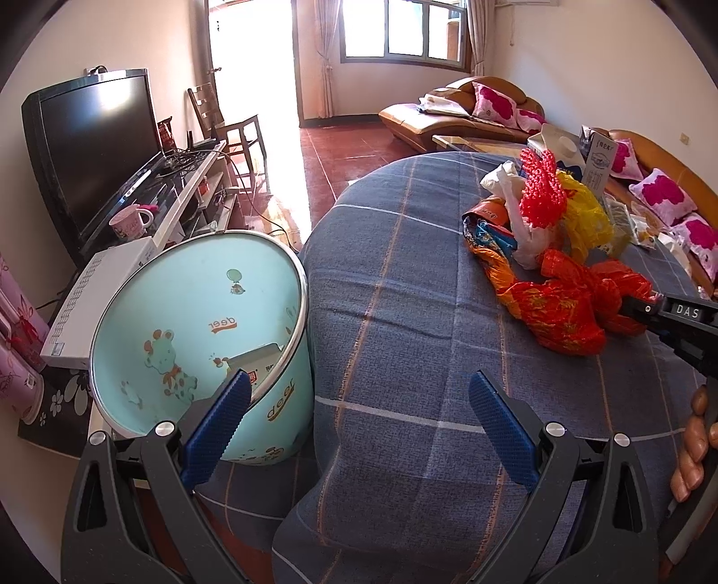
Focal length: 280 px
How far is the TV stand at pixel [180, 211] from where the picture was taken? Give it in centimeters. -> About 68.9cm.
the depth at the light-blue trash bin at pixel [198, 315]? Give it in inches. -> 12.2in from the camera.
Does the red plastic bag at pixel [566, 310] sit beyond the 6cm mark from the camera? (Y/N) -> Y.
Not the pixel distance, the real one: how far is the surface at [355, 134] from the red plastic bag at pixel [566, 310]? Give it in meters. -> 3.070m
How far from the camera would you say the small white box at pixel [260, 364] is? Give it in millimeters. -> Estimated at 311mm.
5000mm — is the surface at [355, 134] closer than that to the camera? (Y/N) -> Y.
